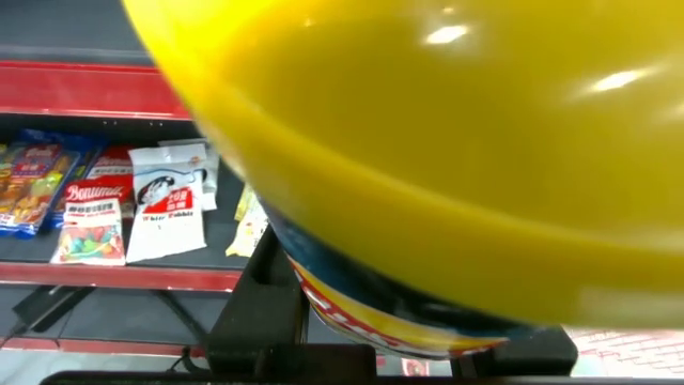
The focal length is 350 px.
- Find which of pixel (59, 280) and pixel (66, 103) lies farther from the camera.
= pixel (59, 280)
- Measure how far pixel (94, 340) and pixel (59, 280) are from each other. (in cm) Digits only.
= 41.1
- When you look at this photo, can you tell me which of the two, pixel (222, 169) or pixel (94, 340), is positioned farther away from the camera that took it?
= pixel (94, 340)
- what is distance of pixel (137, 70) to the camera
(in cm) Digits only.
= 26.0
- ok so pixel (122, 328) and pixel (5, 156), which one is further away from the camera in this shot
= pixel (122, 328)
